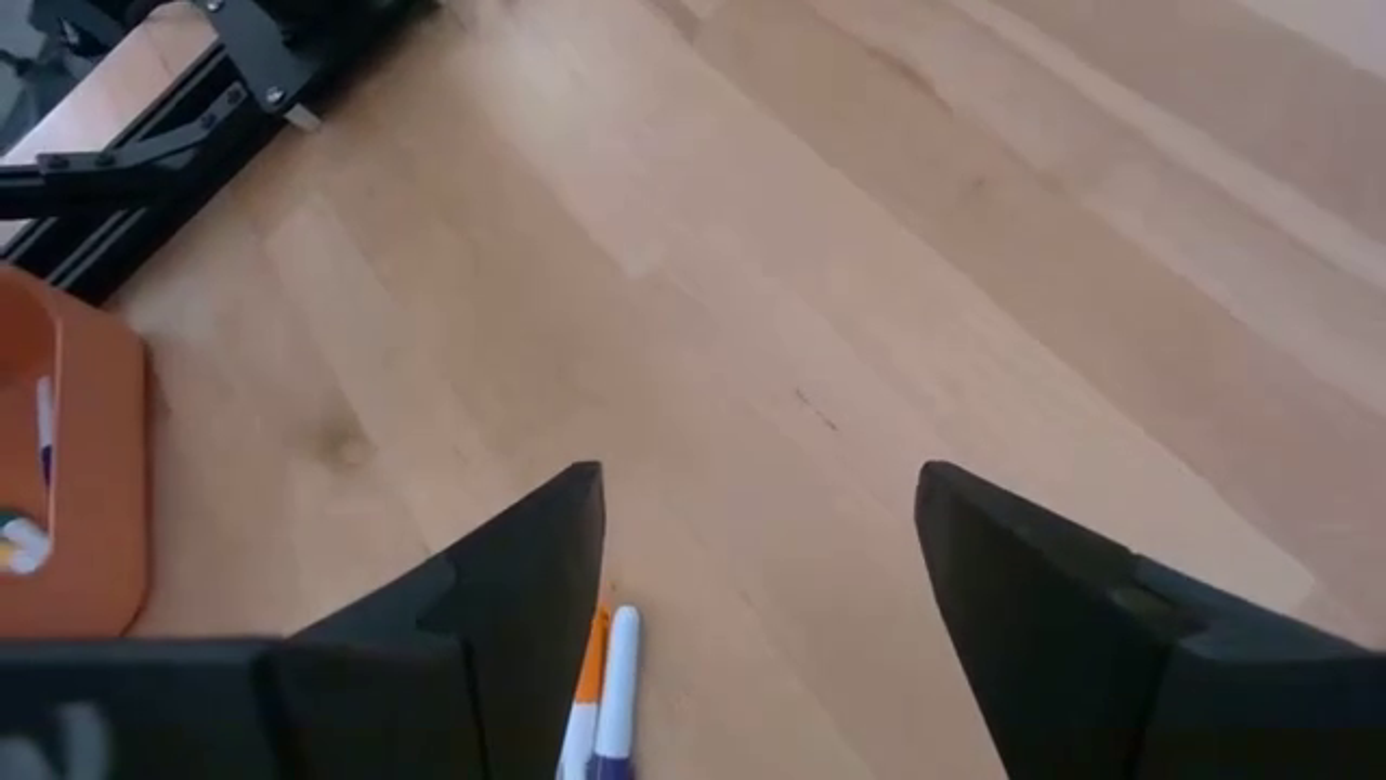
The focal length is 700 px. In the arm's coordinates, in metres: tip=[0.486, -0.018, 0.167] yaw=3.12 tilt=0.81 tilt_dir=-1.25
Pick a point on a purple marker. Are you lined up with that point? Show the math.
Purple marker: at (613, 703)
Spot straight below the gripper: (869, 603)
Error right in the picture ≈ -0.091 m
Error up in the picture ≈ -0.032 m
Picture right, in the arm's axes = (cos(yaw), sin(yaw)) = (cos(3.12), sin(3.12)) = (-1.000, 0.022)
Picture up, in the arm's axes = (-sin(yaw), cos(yaw)) = (-0.022, -1.000)
Move = error right × picture right + error up × picture up = -0.091 × (-1.000, 0.022) + (-0.032) × (-0.022, -1.000) = (0.092, 0.030) m
Target = tip + move = (0.486, -0.018) + (0.092, 0.030) = (0.578, 0.012) m
Length of the move = √(0.092² + 0.030²) = 0.097 m
Lined up (within 0.02 m)? 0.097 ≥ 0.02, so no
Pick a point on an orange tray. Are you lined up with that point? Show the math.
Orange tray: at (79, 599)
Spot straight below the gripper: (869, 603)
Error right in the picture ≈ -0.335 m
Error up in the picture ≈ 0.008 m
Picture right, in the arm's axes = (cos(yaw), sin(yaw)) = (cos(3.12), sin(3.12)) = (-1.000, 0.022)
Picture up, in the arm's axes = (-sin(yaw), cos(yaw)) = (-0.022, -1.000)
Move = error right × picture right + error up × picture up = -0.335 × (-1.000, 0.022) + 0.008 × (-0.022, -1.000) = (0.335, -0.015) m
Target = tip + move = (0.486, -0.018) + (0.335, -0.015) = (0.821, -0.033) m
Length of the move = √(0.335² + (-0.015)²) = 0.335 m
Lined up (within 0.02 m)? 0.335 ≥ 0.02, so no
